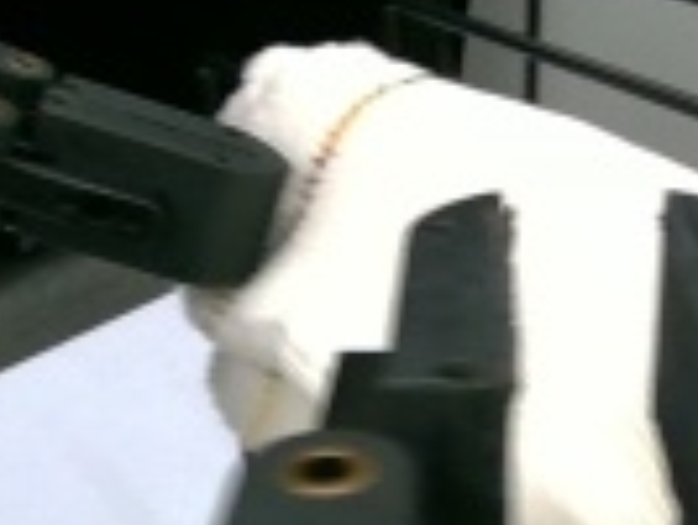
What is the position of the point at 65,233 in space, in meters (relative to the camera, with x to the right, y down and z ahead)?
(-0.044, -0.005, 0.189)

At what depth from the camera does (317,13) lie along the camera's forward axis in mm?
1677

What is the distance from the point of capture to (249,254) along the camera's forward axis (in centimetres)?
19.5

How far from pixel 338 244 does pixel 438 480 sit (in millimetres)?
115

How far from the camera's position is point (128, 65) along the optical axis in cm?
156.4

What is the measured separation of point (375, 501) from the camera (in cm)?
6.8

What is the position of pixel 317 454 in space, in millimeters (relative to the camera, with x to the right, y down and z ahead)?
(-2, 12, 73)

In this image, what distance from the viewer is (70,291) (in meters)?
1.767

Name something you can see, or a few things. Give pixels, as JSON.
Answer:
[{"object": "towel", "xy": [558, 375]}]

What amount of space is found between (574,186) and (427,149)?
0.090 ft

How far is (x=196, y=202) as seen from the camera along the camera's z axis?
18.8 centimetres

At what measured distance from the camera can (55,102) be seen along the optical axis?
0.189 metres

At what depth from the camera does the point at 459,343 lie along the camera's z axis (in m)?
0.082
